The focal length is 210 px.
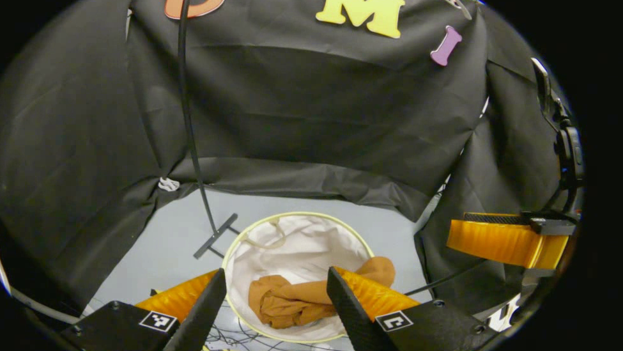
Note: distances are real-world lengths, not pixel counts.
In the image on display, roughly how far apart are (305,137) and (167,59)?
726 mm

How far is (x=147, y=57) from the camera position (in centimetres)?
49.9

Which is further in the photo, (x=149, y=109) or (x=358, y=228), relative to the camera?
(x=358, y=228)

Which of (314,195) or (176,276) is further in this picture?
(314,195)

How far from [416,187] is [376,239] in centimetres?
40.5

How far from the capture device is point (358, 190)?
117.1cm

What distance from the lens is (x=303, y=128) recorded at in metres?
0.85

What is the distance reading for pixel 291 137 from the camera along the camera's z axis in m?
0.89

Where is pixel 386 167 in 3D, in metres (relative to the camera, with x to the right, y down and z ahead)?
(0.396, -0.049, 1.042)

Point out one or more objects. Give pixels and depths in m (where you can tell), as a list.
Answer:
- pale grey floor (172, 238): 0.889 m
- round white laundry hamper (255, 241)
- stand (215, 236): 0.965 m

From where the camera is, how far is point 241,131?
2.768 ft

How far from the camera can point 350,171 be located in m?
1.10

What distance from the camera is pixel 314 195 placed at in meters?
1.22

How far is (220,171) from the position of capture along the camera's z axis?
104.9cm

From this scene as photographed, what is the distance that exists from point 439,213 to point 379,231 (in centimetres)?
38.0

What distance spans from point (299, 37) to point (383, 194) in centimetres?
101.8

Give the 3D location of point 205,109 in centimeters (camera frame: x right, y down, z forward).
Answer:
(-42.8, -31.8, 73.3)
